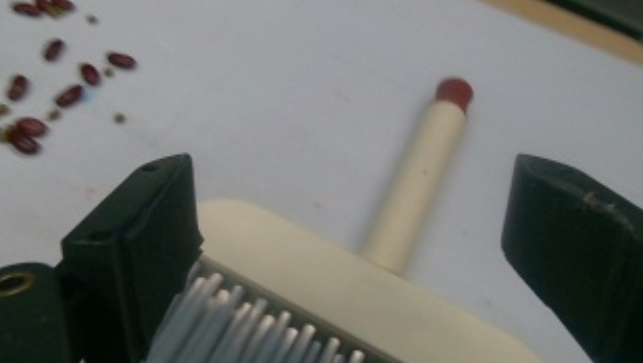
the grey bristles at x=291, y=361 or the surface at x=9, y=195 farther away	The surface at x=9, y=195
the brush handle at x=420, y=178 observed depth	23.4 centimeters
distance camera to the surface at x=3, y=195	18.5 centimeters
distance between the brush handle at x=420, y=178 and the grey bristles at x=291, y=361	11.8 centimeters
